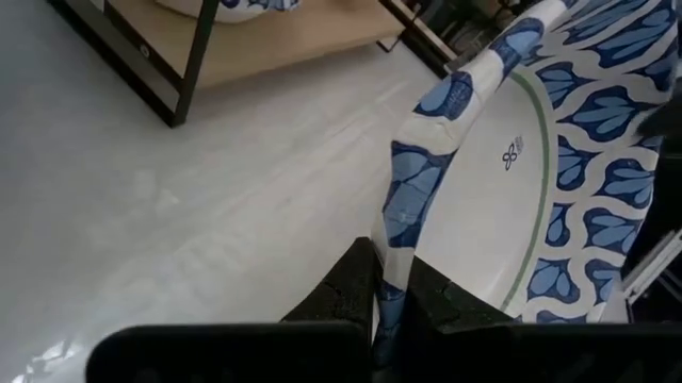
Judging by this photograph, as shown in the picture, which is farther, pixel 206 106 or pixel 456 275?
pixel 206 106

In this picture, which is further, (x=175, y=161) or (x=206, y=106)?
(x=206, y=106)

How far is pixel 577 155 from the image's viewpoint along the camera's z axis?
0.170m

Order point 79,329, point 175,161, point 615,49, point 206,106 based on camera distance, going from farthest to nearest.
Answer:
1. point 206,106
2. point 175,161
3. point 79,329
4. point 615,49

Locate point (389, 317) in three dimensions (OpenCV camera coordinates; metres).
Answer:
(0.010, 0.027, 0.076)

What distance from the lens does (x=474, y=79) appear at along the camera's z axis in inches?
3.01

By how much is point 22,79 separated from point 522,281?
0.319 meters

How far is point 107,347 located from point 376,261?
63mm

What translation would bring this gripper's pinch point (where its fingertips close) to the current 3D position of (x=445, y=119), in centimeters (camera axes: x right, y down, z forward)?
(1.2, -3.5, -3.5)

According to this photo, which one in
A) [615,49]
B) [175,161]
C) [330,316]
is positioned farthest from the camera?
[175,161]

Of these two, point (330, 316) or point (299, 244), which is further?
point (299, 244)

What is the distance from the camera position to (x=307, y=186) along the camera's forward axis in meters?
0.295

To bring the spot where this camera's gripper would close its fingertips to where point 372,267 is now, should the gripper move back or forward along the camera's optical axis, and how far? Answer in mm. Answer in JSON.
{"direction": "back", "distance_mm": 26}

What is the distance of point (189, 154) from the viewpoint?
25.2cm

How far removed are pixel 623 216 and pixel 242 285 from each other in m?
0.215

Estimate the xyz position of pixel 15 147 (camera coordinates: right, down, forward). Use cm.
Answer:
(-18.5, -2.7, 19.3)

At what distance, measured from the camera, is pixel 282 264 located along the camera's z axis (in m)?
0.245

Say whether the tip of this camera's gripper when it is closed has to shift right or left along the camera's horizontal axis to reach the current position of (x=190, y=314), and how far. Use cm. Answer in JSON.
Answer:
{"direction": "left", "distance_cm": 9.8}

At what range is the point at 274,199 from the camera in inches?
10.63

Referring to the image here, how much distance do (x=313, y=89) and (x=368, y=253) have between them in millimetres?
325

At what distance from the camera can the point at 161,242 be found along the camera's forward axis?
20.8 centimetres

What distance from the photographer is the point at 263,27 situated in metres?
0.312

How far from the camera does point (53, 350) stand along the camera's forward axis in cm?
15.7

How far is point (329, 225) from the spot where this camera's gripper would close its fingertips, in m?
0.177

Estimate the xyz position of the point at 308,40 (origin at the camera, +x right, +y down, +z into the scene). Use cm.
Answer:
(-3.6, -15.4, 34.4)

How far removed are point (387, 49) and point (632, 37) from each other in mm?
464

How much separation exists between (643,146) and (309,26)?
12.26 inches
